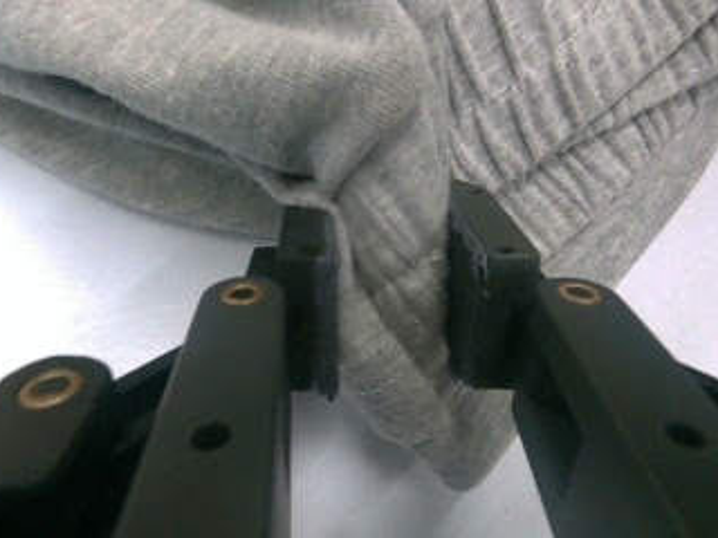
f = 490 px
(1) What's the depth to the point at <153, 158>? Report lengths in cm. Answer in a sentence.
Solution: In camera coordinates, the point at <153, 158> has a depth of 9.7 cm.
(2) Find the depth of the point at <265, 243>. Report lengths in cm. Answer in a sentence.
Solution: The z-distance from the camera to the point at <265, 243> is 10.2 cm.
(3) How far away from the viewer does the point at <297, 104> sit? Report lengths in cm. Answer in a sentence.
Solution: The point at <297, 104> has a depth from the camera of 7.7 cm.
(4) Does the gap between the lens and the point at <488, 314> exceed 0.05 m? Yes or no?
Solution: Yes
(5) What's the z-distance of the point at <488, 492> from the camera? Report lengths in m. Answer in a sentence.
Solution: In this image, the depth of the point at <488, 492> is roughly 0.102 m.
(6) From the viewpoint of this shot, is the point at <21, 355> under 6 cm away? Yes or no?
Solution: No
